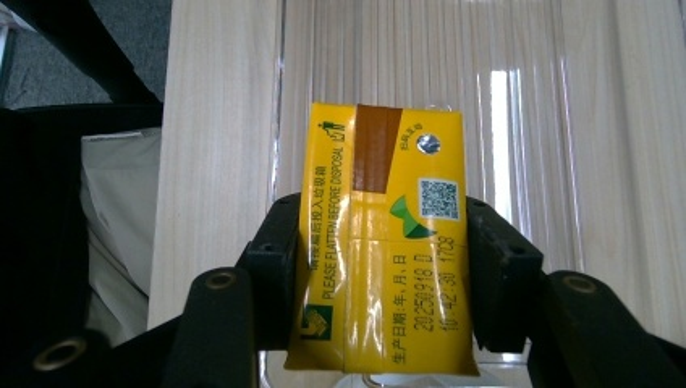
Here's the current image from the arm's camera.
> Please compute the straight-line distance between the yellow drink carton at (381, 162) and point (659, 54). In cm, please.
Straight line: 23.2 centimetres.
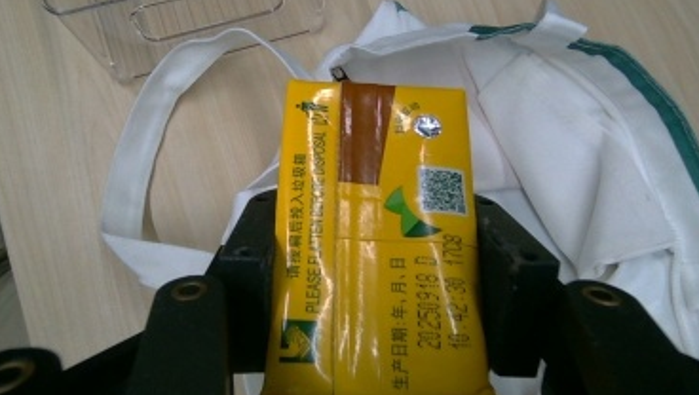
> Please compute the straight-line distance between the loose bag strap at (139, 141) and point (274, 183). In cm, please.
Straight line: 9.8 centimetres.
